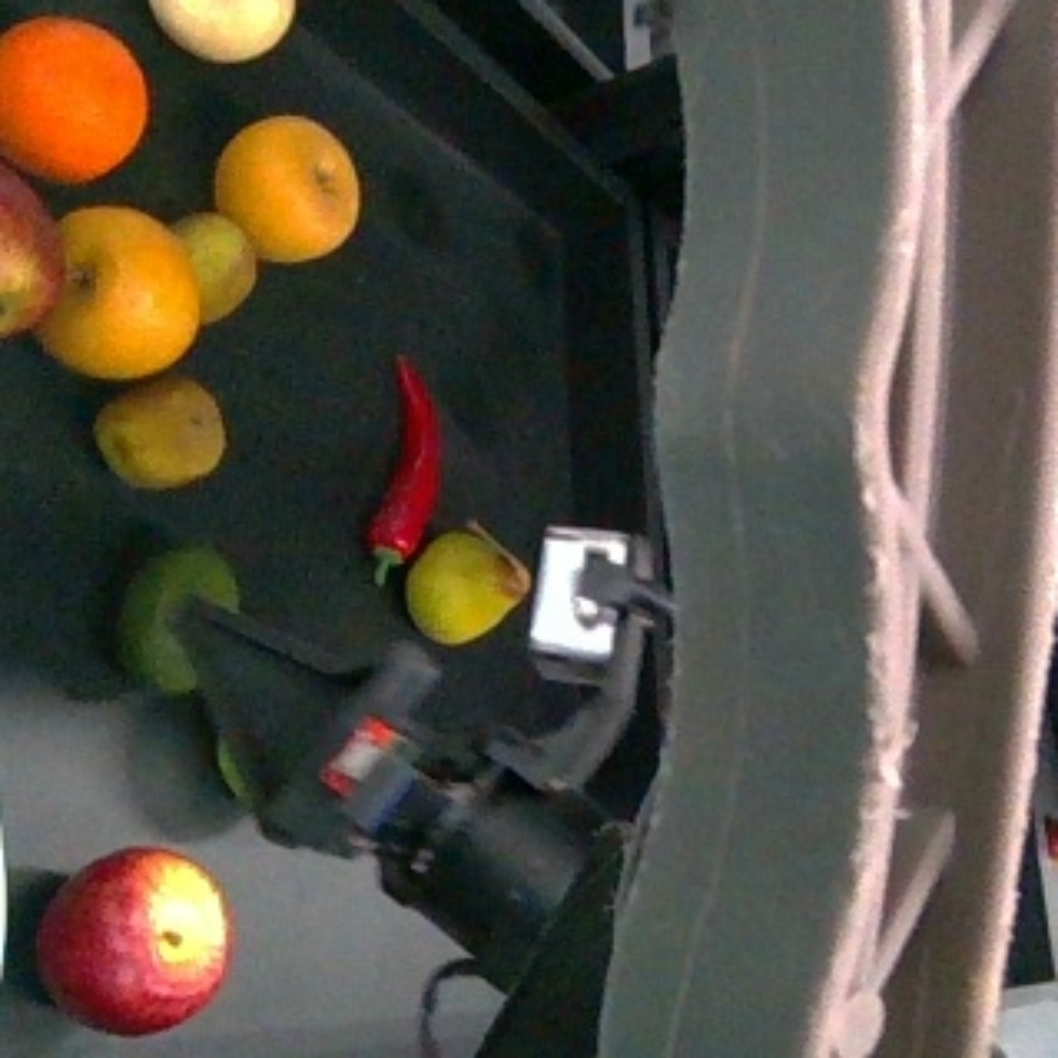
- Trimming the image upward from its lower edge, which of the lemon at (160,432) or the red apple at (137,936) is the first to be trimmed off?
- the red apple
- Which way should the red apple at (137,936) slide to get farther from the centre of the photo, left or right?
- left
